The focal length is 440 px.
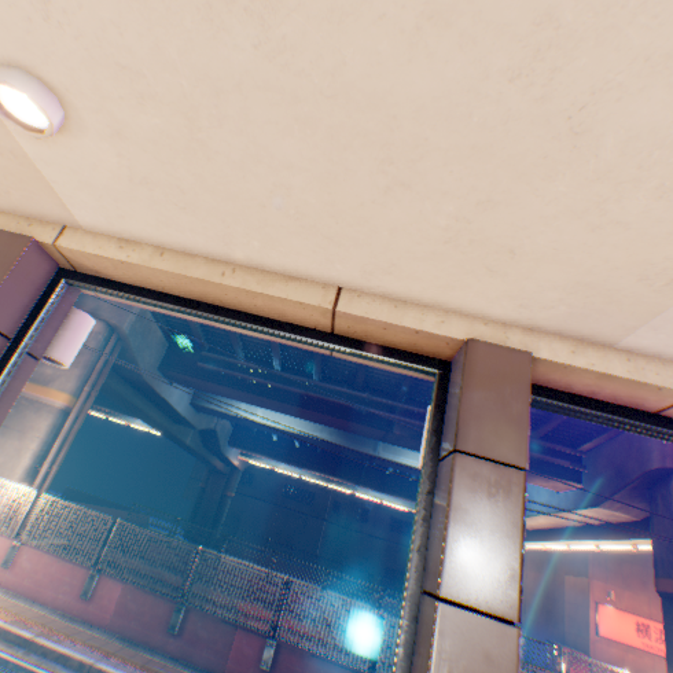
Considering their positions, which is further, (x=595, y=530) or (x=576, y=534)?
(x=576, y=534)

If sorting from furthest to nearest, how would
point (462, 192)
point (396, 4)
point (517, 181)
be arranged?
1. point (462, 192)
2. point (517, 181)
3. point (396, 4)

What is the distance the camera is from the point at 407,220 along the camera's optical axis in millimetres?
1819

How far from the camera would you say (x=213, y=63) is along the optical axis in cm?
133

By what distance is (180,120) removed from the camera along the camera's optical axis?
5.18ft

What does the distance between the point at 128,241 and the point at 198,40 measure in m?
1.54

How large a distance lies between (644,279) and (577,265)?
25 centimetres

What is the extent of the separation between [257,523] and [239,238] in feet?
179

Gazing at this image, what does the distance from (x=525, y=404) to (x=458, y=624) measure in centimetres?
94

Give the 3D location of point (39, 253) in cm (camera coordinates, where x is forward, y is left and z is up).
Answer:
(254, 185, 52)

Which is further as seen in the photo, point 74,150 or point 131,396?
point 131,396

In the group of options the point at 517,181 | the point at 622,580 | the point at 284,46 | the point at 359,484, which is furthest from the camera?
the point at 359,484

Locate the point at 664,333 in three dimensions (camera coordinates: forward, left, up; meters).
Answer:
(2.13, -1.46, 0.03)

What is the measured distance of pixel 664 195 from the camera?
4.77 ft

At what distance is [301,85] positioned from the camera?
53.0 inches

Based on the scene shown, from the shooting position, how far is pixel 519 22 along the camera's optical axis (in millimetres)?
1070

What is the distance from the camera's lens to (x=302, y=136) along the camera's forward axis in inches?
60.3

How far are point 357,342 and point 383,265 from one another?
0.59 meters

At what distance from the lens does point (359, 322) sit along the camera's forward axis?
243 centimetres

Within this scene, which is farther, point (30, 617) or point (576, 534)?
point (576, 534)

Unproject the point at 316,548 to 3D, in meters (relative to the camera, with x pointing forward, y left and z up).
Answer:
(51.03, 2.50, -23.16)

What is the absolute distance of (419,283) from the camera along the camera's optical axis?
7.29 ft

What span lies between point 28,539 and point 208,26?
13.9 m
